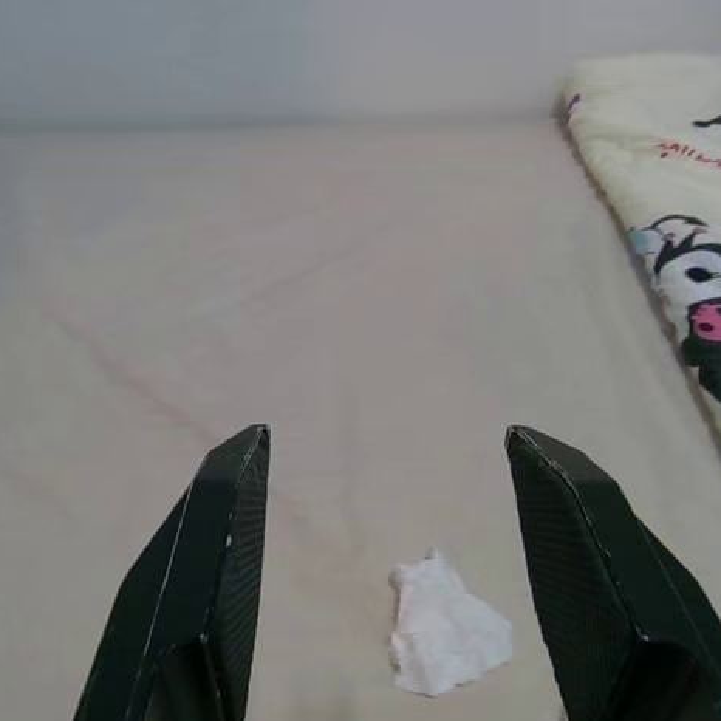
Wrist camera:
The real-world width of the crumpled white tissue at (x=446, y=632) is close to 2.9 in.
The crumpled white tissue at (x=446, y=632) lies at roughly 15.1 in from the camera.
